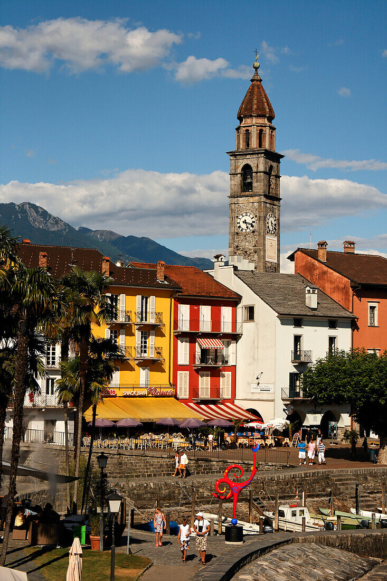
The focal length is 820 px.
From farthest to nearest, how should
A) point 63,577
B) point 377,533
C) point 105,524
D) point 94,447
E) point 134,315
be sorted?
point 134,315, point 94,447, point 377,533, point 105,524, point 63,577

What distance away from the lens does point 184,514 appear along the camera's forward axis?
131 ft

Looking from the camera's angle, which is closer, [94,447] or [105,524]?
[105,524]

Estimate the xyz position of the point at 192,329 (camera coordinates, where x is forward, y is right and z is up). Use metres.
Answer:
(62.62, -0.08, -2.95)

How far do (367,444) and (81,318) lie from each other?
87.8 feet

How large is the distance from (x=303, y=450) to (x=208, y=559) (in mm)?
22178

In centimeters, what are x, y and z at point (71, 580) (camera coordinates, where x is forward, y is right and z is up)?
(2239, -332, -789)

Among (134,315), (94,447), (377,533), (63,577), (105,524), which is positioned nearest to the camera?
(63,577)

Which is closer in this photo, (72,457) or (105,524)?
(105,524)

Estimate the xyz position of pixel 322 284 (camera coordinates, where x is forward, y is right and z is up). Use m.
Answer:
(70.12, 10.97, 0.52)

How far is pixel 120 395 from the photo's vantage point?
191 feet

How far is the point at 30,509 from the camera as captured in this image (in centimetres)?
3042

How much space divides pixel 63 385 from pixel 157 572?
590 inches

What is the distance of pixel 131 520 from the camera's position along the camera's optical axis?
123ft

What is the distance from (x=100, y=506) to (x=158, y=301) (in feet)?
93.0

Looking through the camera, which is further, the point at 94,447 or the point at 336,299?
the point at 336,299

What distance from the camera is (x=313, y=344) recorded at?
211 ft

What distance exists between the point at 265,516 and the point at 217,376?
2425 cm

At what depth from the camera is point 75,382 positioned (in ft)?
128

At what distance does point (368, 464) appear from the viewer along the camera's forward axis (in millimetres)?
50875

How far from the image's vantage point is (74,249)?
206ft

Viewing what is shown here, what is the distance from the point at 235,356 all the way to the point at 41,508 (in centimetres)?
3436

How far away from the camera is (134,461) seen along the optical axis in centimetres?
4597
